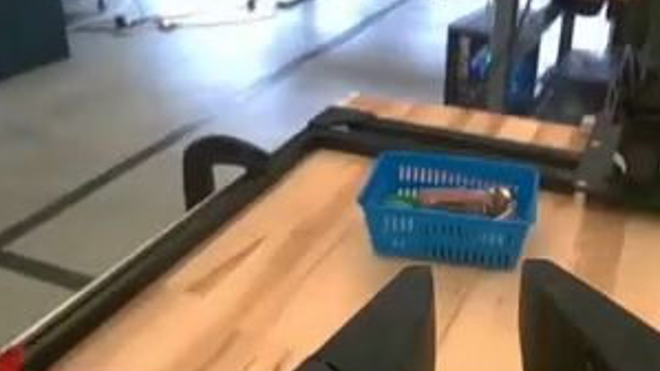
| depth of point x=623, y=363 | 0.2 ft |
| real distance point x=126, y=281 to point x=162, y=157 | 7.4 ft |
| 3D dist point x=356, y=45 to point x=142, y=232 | 6.8 ft |
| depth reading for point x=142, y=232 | 7.6 ft |
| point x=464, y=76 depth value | 8.7 ft |
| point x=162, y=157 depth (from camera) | 9.2 ft |
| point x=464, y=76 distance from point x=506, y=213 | 6.9 ft |
